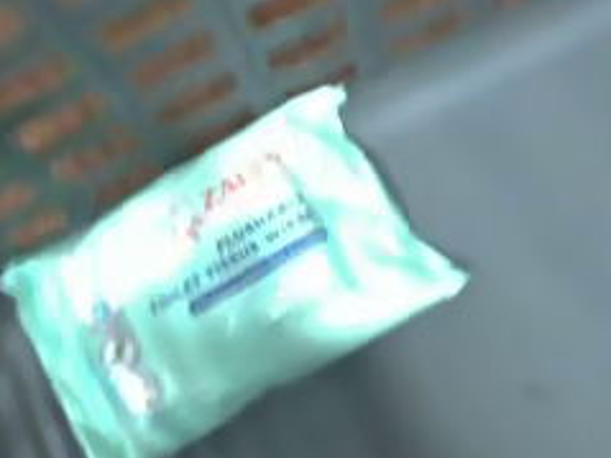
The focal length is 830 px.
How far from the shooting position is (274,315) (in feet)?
0.864

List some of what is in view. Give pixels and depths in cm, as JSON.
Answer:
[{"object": "pale green packet", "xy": [226, 285], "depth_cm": 26.6}]

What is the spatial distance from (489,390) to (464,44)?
117 mm

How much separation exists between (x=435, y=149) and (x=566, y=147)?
1.69 inches

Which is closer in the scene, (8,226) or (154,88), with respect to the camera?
(154,88)

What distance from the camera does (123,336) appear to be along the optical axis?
0.882ft

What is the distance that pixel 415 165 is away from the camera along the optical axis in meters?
0.295

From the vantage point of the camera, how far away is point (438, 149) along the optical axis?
295mm

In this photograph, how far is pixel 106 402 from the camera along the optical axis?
0.268 m

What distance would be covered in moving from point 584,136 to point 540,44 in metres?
0.036

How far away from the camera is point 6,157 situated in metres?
0.231

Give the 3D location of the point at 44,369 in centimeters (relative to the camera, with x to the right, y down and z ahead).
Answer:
(-9.3, 5.0, 28.9)

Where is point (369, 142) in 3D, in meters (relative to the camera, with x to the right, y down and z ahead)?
(0.022, -0.030, 0.295)

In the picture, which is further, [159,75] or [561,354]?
[561,354]

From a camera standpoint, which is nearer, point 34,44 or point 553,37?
point 34,44

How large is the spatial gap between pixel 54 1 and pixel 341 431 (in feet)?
0.526

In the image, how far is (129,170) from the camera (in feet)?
0.870

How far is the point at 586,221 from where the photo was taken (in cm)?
27.7
